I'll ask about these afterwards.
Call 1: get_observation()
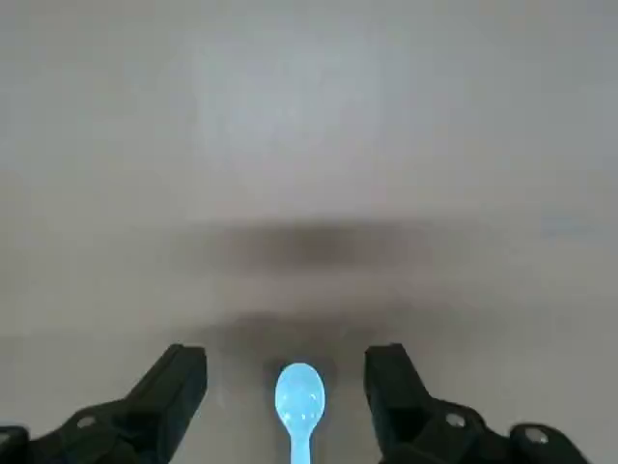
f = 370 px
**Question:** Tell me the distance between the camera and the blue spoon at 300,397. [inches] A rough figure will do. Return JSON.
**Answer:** {"value_in": 9}

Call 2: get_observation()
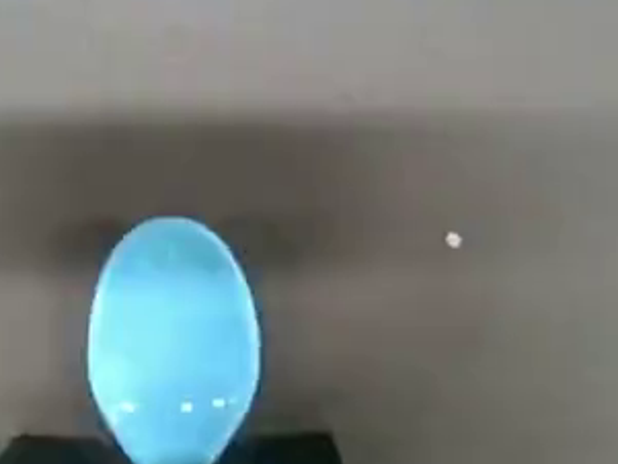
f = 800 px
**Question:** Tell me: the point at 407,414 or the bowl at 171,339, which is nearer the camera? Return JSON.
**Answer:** {"value": "bowl at 171,339"}

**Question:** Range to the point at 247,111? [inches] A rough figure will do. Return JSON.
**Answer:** {"value_in": 6}

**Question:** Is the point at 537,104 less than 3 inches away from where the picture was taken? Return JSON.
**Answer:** {"value": false}

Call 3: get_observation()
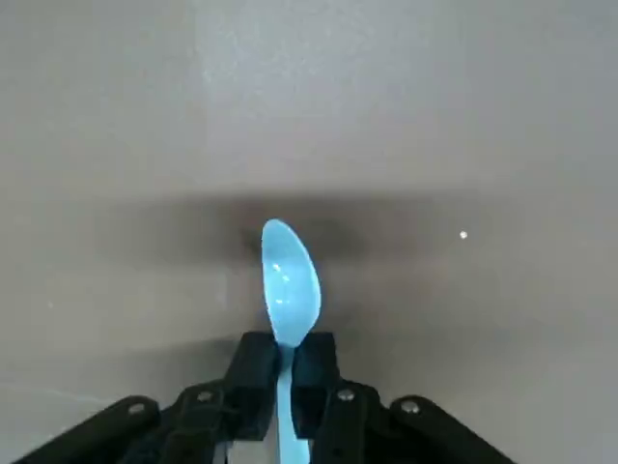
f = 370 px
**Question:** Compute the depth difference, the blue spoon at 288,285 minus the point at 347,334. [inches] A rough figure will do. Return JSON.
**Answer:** {"value_in": -1}

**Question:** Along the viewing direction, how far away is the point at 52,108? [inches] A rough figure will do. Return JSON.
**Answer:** {"value_in": 6}

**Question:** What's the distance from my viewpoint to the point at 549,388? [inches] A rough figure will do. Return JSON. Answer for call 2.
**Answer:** {"value_in": 7}

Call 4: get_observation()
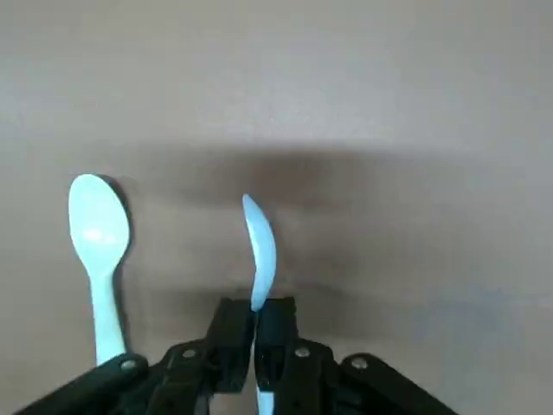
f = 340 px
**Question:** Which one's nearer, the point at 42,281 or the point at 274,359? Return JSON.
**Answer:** {"value": "point at 274,359"}

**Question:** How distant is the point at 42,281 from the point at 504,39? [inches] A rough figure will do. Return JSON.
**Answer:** {"value_in": 11}

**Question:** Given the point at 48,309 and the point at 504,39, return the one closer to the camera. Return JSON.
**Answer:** {"value": "point at 504,39"}

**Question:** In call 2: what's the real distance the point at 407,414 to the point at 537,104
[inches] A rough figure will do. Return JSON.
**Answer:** {"value_in": 3}

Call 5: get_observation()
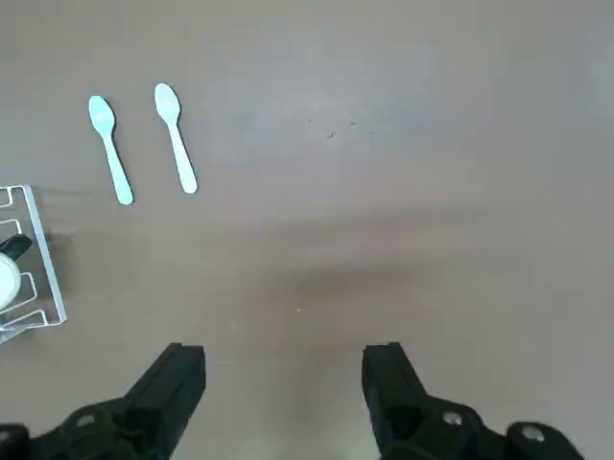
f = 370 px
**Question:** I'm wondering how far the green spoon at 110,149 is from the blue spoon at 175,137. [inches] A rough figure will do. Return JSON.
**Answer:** {"value_in": 4}

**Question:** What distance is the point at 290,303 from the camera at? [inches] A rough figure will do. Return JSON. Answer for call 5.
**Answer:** {"value_in": 23}

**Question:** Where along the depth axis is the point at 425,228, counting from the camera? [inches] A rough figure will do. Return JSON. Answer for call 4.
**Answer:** {"value_in": 7}

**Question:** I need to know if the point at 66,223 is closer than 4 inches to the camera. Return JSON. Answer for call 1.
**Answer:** {"value": false}

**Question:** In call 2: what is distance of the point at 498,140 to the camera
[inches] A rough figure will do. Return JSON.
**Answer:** {"value_in": 6}

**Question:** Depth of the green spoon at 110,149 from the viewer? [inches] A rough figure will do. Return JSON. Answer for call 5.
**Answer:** {"value_in": 21}

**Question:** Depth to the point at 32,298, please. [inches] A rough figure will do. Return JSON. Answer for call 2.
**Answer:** {"value_in": 6}

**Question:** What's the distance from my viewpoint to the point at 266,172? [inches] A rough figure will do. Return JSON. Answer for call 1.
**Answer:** {"value_in": 9}

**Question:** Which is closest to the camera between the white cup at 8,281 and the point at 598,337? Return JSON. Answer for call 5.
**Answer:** {"value": "white cup at 8,281"}

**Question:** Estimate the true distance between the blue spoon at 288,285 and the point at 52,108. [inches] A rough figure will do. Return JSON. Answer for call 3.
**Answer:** {"value_in": 5}

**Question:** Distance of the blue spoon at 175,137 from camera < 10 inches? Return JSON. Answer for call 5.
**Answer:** {"value": false}

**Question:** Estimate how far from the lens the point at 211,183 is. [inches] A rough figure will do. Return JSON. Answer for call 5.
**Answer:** {"value_in": 22}

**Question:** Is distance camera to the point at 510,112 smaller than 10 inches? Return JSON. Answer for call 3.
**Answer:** {"value": true}

